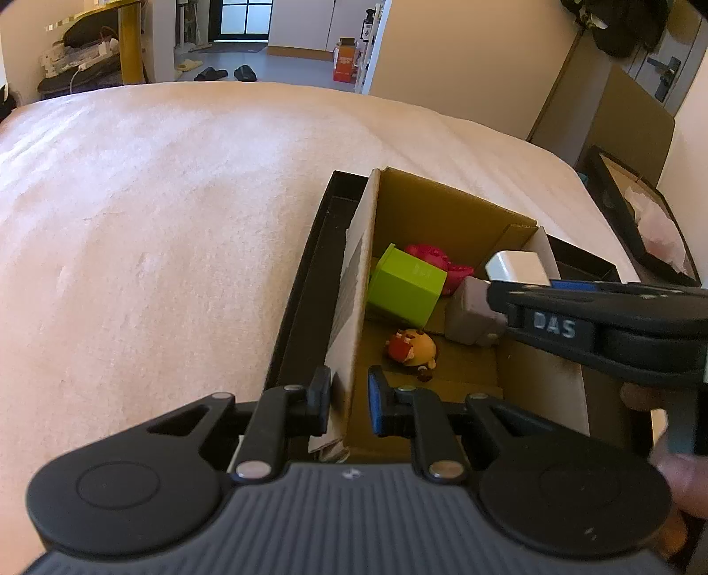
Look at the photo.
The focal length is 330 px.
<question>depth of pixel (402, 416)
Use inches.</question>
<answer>Pixel (402, 416) sits about 3.6 inches away.</answer>
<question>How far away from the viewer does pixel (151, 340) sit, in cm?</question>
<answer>Its depth is about 21.2 centimeters.</answer>
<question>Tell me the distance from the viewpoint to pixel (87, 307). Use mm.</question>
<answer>213 millimeters from the camera.</answer>
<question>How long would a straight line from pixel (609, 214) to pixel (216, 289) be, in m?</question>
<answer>About 0.761 meters apart.</answer>
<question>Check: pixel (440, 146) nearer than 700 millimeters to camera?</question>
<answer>Yes</answer>
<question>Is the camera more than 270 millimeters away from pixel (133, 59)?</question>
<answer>Yes</answer>
